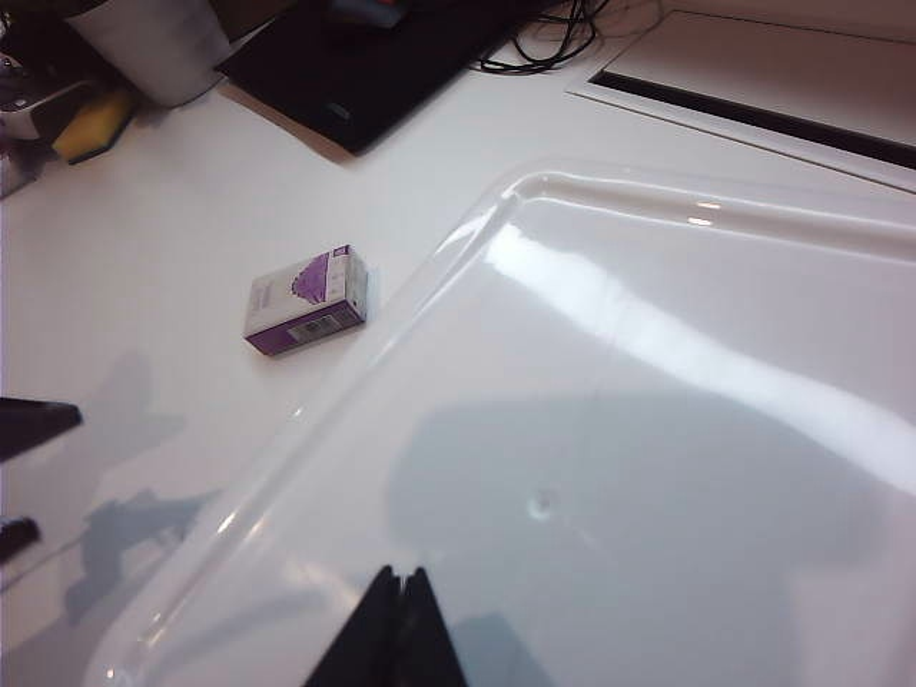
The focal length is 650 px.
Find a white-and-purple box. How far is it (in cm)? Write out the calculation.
Position in the image: (301, 304)
Opposite edges: (245, 324), (367, 279)
Apparent size = √((367 − 245)² + (324 − 279)²) = 130 px
Actual size ≈ 8.2 cm
Depth = focal length × actual size ÷ apparent size = 650 × 8.2 ÷ 130 = 41.0 cm
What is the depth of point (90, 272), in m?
0.603
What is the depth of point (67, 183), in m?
0.766
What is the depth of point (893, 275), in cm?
29.5
